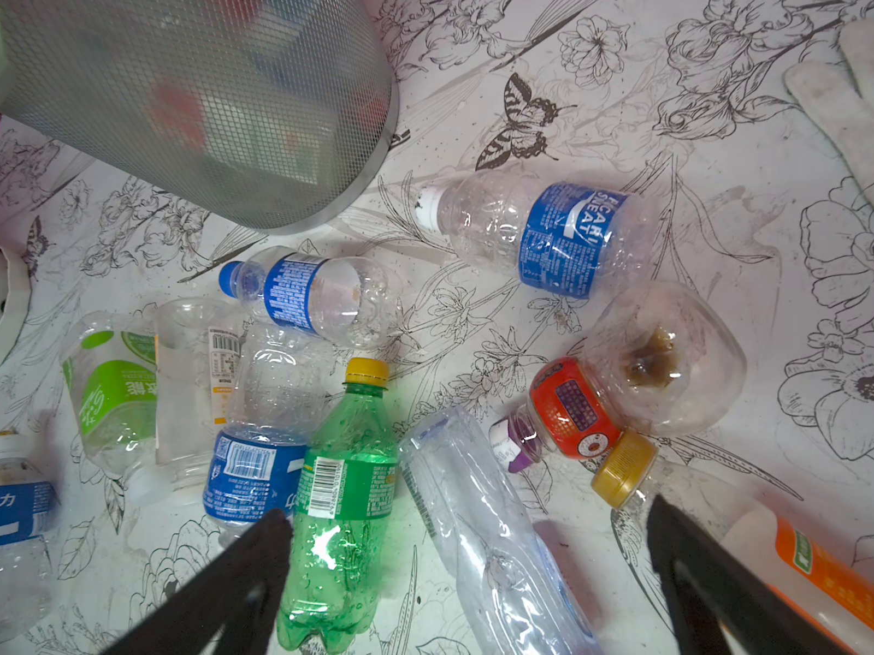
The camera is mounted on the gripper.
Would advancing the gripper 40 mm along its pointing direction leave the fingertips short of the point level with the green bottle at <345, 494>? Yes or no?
yes
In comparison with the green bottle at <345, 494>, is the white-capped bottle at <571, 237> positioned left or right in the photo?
right
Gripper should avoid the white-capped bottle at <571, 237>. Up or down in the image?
down
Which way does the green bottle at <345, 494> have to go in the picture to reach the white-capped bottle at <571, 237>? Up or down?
up
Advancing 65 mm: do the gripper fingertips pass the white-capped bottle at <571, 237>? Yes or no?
no
